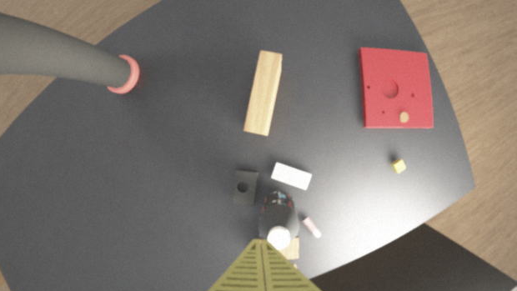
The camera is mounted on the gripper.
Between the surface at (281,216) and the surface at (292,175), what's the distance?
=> About 139 mm
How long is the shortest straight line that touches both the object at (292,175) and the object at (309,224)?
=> About 59 mm
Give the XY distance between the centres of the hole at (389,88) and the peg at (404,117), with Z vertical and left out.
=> About 66 mm
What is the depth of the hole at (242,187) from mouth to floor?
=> About 15 mm
